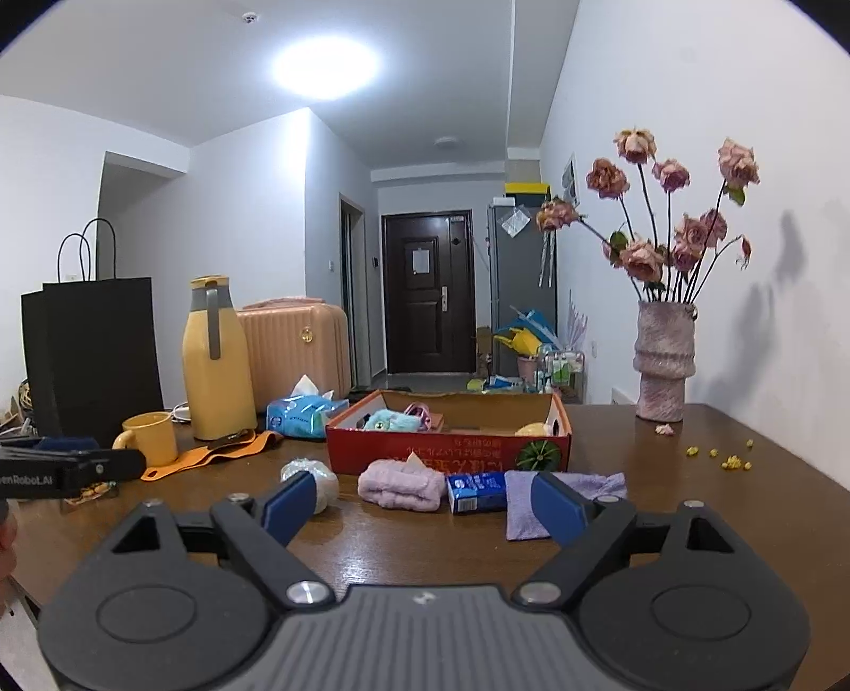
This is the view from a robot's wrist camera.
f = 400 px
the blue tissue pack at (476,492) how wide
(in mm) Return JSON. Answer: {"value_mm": 65}
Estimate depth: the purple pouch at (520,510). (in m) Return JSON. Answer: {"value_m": 0.387}
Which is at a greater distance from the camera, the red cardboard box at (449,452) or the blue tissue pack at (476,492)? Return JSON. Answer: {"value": "red cardboard box"}
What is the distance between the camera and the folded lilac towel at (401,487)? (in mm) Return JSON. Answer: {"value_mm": 441}
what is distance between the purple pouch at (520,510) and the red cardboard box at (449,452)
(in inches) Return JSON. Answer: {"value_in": 5.3}
